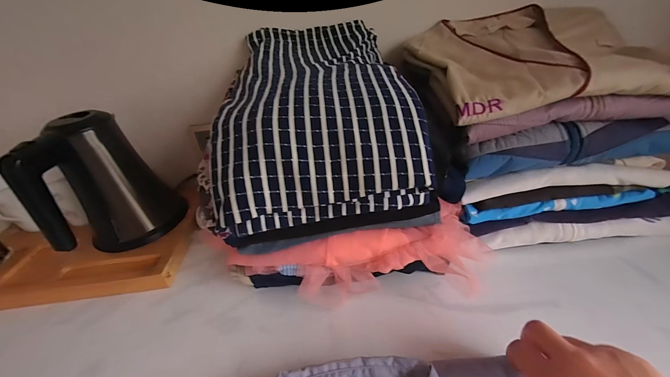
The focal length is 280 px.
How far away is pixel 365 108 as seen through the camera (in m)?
0.261

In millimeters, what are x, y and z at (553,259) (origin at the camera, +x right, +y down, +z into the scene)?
(309, 101, 398)

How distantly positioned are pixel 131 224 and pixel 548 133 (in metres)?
0.614

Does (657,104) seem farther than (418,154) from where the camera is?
Yes

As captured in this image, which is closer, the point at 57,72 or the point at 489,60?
the point at 489,60

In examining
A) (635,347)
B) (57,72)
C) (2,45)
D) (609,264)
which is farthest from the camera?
(57,72)

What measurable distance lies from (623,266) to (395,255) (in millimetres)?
311

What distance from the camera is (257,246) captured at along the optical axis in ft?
1.057

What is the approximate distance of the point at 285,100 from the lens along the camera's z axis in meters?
0.264

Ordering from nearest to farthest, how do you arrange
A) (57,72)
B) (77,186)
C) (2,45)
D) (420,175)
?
(420,175), (77,186), (2,45), (57,72)

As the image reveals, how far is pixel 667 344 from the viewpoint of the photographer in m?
0.298

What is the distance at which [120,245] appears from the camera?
0.455 metres

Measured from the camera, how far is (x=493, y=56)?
14.94 inches

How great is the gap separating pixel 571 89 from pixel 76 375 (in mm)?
653

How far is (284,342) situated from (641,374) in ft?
1.026

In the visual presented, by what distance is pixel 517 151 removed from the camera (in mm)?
332

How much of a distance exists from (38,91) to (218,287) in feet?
2.435

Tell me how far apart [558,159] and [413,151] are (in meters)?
0.237

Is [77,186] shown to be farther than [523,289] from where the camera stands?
Yes

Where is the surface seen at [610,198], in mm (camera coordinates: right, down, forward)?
(384, 13, 393)

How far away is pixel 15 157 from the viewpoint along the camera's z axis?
0.330 m

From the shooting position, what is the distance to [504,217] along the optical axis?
393 millimetres

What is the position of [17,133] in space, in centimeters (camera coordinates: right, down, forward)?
(-73.6, -12.9, 65.5)
